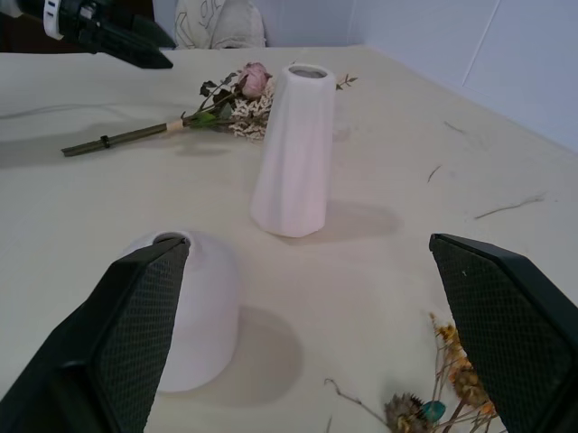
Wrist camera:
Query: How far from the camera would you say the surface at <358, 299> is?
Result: In camera coordinates, the surface at <358, 299> has a depth of 11.5 in.
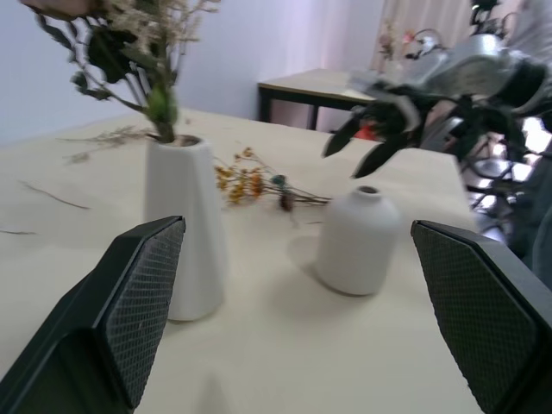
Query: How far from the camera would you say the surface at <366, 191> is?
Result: In camera coordinates, the surface at <366, 191> has a depth of 12.4 in.
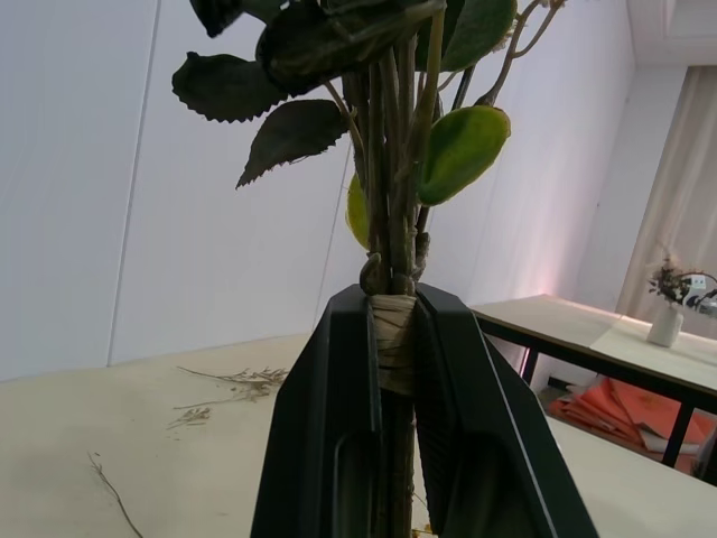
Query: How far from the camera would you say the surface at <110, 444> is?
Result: In camera coordinates, the surface at <110, 444> has a depth of 14.4 in.
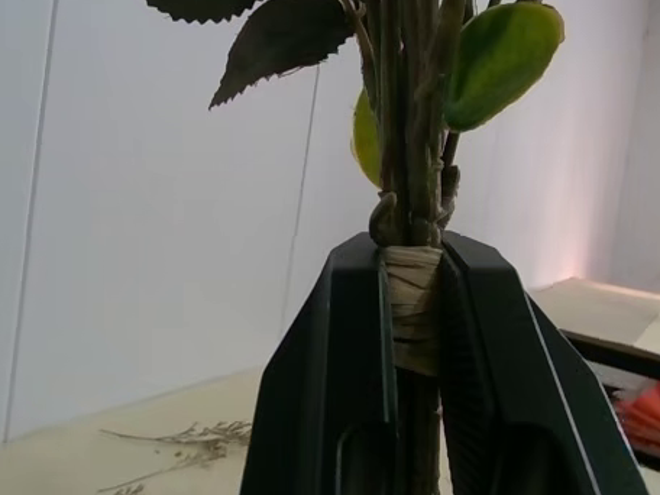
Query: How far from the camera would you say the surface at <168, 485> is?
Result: In camera coordinates, the surface at <168, 485> has a depth of 18.5 in.
